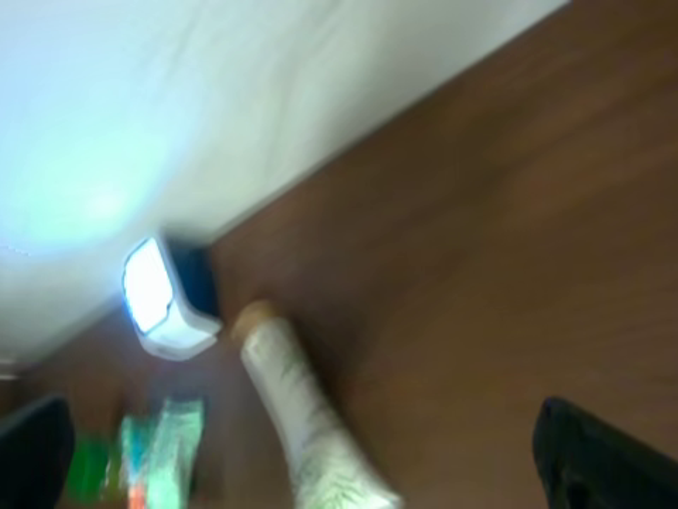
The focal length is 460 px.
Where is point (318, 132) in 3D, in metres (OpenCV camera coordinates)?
(-0.020, -0.116, 0.435)

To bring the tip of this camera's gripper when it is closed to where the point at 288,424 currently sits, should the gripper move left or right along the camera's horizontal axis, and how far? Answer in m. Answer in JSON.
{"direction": "left", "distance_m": 0.033}

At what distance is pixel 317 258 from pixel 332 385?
0.126m

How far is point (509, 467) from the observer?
0.306m

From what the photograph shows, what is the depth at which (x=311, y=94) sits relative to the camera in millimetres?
388

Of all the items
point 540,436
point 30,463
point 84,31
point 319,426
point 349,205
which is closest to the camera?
point 30,463

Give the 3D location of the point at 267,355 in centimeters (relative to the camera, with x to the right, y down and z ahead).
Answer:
(-6.5, 9.1, 41.1)

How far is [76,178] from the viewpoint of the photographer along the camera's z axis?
44.2cm

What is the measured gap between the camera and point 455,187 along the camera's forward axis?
14.96 inches

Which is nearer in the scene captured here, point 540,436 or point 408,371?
point 540,436

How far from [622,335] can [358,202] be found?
9.46 inches

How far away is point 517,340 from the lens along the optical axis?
321mm

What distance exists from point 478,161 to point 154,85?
263mm

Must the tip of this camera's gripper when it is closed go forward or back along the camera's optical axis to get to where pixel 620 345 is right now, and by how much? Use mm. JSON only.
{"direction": "forward", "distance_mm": 189}

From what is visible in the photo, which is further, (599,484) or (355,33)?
(355,33)

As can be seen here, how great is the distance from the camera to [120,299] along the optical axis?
2.405 feet

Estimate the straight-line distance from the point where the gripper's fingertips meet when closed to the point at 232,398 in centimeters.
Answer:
43.9

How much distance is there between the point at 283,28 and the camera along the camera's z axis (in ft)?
1.057

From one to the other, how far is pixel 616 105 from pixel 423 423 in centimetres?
25.6

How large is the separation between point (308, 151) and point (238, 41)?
151mm

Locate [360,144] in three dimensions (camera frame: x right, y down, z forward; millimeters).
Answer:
(21, -109, 460)

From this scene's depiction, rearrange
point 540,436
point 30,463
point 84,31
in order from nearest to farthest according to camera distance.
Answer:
1. point 30,463
2. point 540,436
3. point 84,31

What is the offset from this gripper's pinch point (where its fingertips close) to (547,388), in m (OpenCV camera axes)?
(0.140, 0.050, 0.208)

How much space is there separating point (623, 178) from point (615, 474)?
0.277m

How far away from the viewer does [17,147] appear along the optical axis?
0.390m

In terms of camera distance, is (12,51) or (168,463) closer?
(12,51)

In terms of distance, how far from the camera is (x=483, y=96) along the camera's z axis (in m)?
0.383
